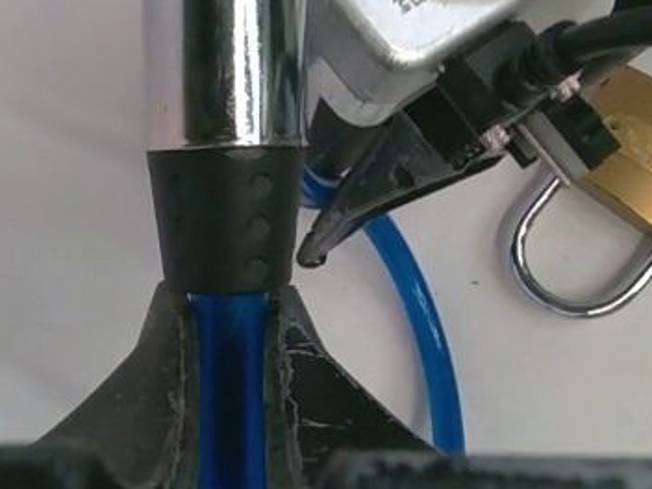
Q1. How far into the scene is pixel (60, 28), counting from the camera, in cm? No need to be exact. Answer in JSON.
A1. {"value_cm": 40}

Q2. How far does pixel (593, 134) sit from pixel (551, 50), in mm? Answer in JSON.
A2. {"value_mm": 55}

